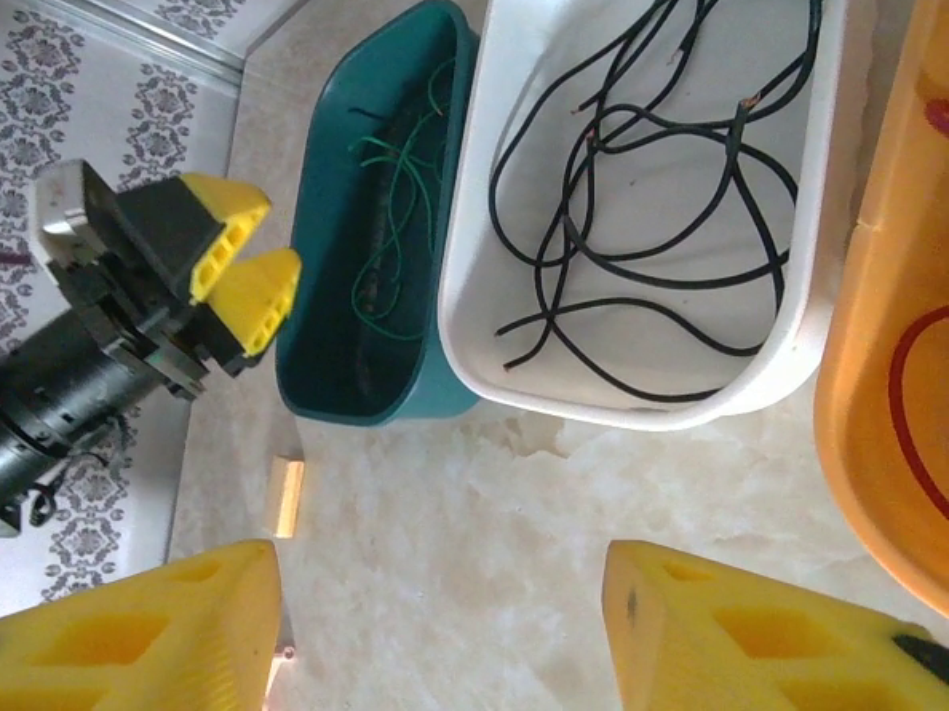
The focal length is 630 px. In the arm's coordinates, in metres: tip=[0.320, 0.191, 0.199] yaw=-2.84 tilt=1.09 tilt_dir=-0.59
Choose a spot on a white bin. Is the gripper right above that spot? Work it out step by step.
White bin: pixel (476, 234)
Where the gripper would land: (869, 549)
Gap right in the image ≈ -0.123 m
Gap up in the image ≈ 0.146 m
Image right, in the arm's axes = (cos(yaw), sin(yaw)) = (cos(-2.84), sin(-2.84)) = (-0.955, -0.297)
Image up, in the arm's axes = (-sin(yaw), cos(yaw)) = (0.297, -0.955)
Move = gap right × image right + gap up × image up = -0.123 × (-0.955, -0.297) + 0.146 × (0.297, -0.955) = (0.161, -0.103) m
Goal = tip + move = (0.320, 0.191) + (0.161, -0.103) = (0.481, 0.088) m
Length of the move = √(0.161² + (-0.103)²) = 0.191 m
Lined up (within 0.02 m)? 0.191 ≥ 0.02, so no
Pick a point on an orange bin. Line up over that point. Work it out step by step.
Orange bin: pixel (901, 264)
Where the gripper would land: (869, 549)
Gap right in the image ≈ 0.037 m
Gap up in the image ≈ 0.078 m
Image right, in the arm's axes = (cos(yaw), sin(yaw)) = (cos(-2.84), sin(-2.84)) = (-0.955, -0.297)
Image up, in the arm's axes = (-sin(yaw), cos(yaw)) = (0.297, -0.955)
Move = gap right × image right + gap up × image up = 0.037 × (-0.955, -0.297) + 0.078 × (0.297, -0.955) = (-0.012, -0.085) m
Goal = tip + move = (0.320, 0.191) + (-0.012, -0.085) = (0.308, 0.106) m
Length of the move = √((-0.012)² + (-0.085)²) = 0.086 m
Lined up before moving (within 0.02 m)? 0.086 ≥ 0.02, so no
